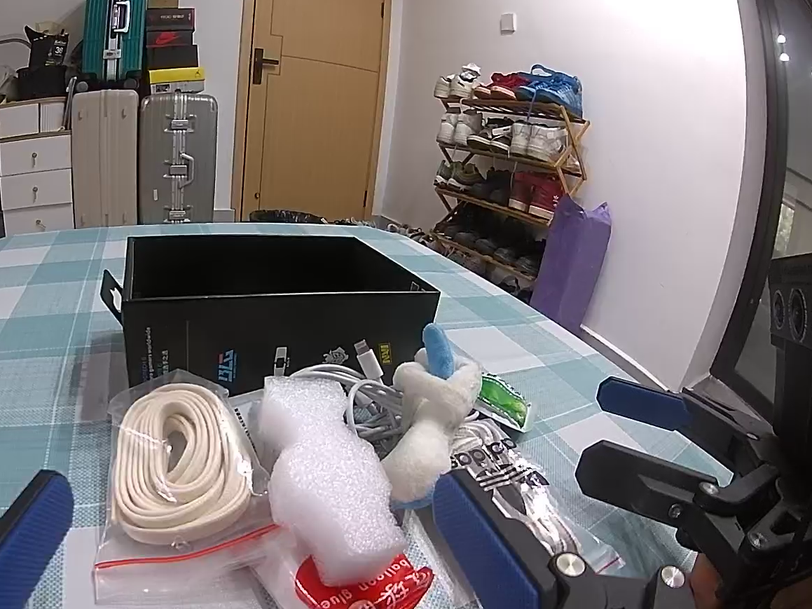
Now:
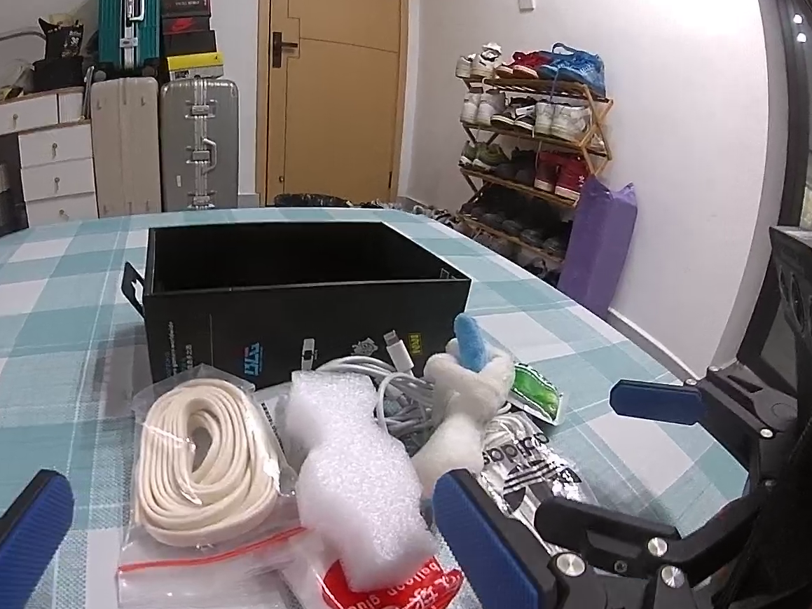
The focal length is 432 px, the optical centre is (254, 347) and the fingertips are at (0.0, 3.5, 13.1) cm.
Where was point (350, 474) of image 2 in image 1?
[321, 472]
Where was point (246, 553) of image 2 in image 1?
[221, 551]
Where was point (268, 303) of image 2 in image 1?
[243, 312]
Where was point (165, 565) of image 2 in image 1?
[141, 563]
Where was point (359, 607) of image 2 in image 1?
[331, 601]
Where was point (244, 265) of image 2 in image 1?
[220, 277]
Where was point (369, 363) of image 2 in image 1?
[340, 371]
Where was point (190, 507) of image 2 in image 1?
[166, 505]
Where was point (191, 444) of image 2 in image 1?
[167, 445]
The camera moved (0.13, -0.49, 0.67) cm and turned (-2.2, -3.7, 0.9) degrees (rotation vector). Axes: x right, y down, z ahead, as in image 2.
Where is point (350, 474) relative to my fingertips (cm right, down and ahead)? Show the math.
In image 1: (321, 472)
Lens distortion: small
Without the rotation = (321, 472) rotated by (2.2, 3.7, -0.9) degrees = (351, 454)
Disparity in y = 454 - 474 = -20 px
Pixels from centre = 454 - 347 = 107 px
Depth = (focal length * move down - pixels from centre * move ahead) / disparity = (432 * (-0.49) - 107 * 0.67) / (-20) = (-211.68 - 71.69) / (-20) = -283.37 / (-20) = 14.2 cm
Right of the camera ≈ 3.3 cm
Down from the camera ≈ 4.4 cm
From the fingertips = (right, down, depth) - fingertips = (3.3, 4.4, 14.2) - (0.0, 3.5, 13.1) = (3.3, 0.9, 1.1) cm
Is that point where the fingertips would close? maybe
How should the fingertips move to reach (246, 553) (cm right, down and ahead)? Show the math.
In image 1: (221, 551)
Lens distortion: noticeable, but triangulation still works here
Without the rotation = (221, 551) rotated by (2.2, 3.7, -0.9) degrees = (252, 531)
Disparity in y = 531 - 553 = -22 px
Pixels from centre = 531 - 347 = 184 px
Depth = (focal length * move down - pixels from centre * move ahead) / disparity = (432 * (-0.49) - 184 * 0.67) / (-22) = (-211.68 - 123.28) / (-22) = -334.96 / (-22) = 15.2 cm
Right of the camera ≈ -0.3 cm
Down from the camera ≈ 7.9 cm
From the fingertips = (right, down, depth) - fingertips = (-0.3, 7.9, 15.2) - (0.0, 3.5, 13.1) = (-0.3, 4.4, 2.1) cm
Is that point where the fingertips would close? no
